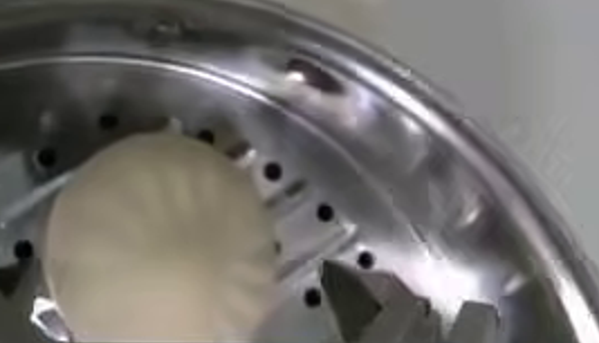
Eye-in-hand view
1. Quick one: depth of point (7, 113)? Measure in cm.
24.0 centimeters
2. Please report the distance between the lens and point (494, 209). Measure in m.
0.247 meters
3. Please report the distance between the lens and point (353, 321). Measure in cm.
19.2 centimeters
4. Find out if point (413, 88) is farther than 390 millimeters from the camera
no
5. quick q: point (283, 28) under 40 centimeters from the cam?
yes
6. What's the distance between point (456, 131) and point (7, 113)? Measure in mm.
147 millimeters
